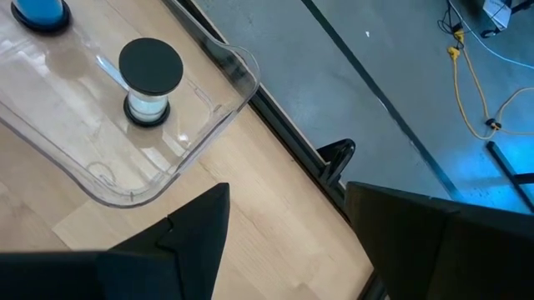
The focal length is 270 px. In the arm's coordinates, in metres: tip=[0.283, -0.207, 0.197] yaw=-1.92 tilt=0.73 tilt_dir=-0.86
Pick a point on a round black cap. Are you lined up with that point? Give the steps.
Round black cap: pixel (151, 66)
Spot straight below the gripper: (197, 212)
Error right in the picture: about -0.062 m
Error up in the picture: about 0.105 m
Picture right, in the arm's axes = (cos(yaw), sin(yaw)) = (cos(-1.92), sin(-1.92)) = (-0.342, -0.940)
Picture up, in the arm's axes = (-sin(yaw), cos(yaw)) = (0.940, -0.342)
Move = error right * picture right + error up * picture up = -0.062 * (-0.342, -0.940) + 0.105 * (0.940, -0.342) = (0.120, 0.022) m
New position = tip + move = (0.283, -0.207) + (0.120, 0.022) = (0.403, -0.185) m
Length of the move = sqrt(0.120^2 + 0.022^2) = 0.122 m
Lined up (within 0.02 m)? 0.122 >= 0.02, so no
